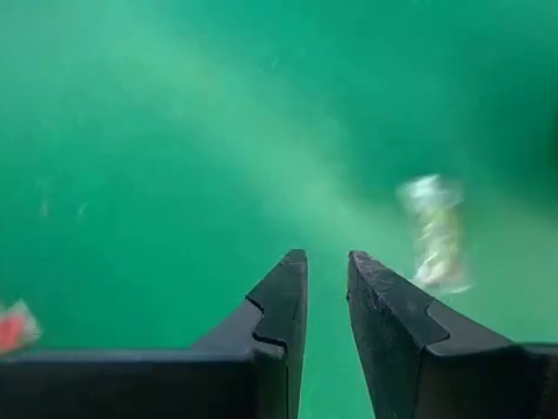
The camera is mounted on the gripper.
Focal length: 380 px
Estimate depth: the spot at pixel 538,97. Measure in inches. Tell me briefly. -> About 8.2 in.
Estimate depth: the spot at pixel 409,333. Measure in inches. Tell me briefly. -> About 2.4 in.
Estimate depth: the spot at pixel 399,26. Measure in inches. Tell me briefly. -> About 9.0 in.
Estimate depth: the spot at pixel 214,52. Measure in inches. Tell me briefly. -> About 10.8 in.
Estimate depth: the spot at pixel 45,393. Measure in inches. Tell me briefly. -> About 1.4 in.
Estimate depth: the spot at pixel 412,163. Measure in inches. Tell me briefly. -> About 9.3 in.
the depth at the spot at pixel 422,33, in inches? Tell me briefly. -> About 8.8 in.
